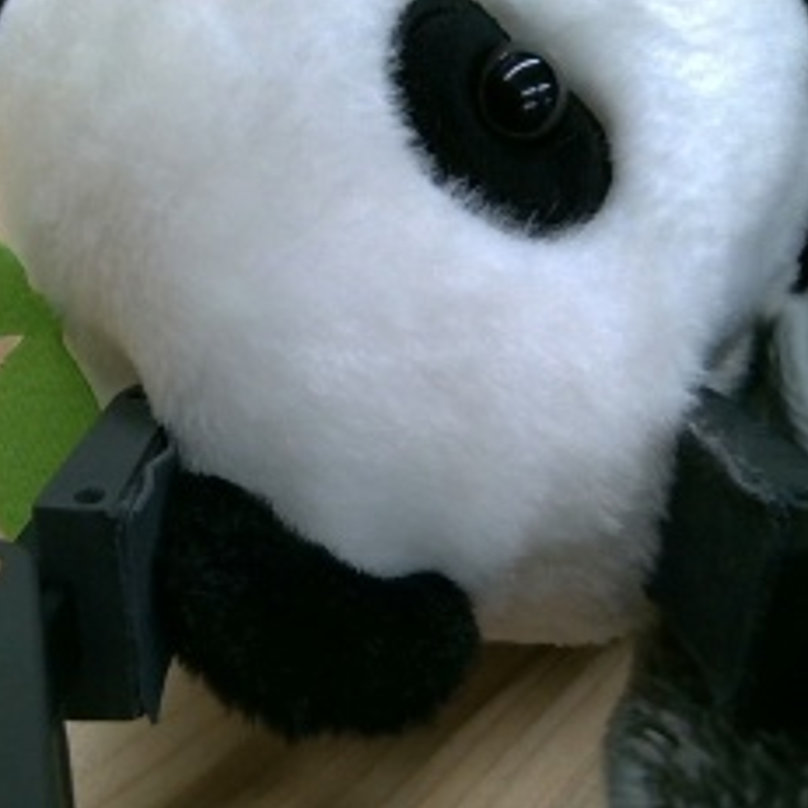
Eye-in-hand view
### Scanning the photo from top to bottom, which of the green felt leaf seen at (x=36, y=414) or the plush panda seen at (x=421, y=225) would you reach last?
the green felt leaf

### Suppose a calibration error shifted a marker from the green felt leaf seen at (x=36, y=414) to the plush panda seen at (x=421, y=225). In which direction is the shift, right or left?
right

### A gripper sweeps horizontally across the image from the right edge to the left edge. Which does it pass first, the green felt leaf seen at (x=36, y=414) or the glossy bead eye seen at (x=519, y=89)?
the glossy bead eye

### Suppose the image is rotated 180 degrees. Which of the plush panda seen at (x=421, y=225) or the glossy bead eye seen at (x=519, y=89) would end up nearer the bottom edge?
the glossy bead eye

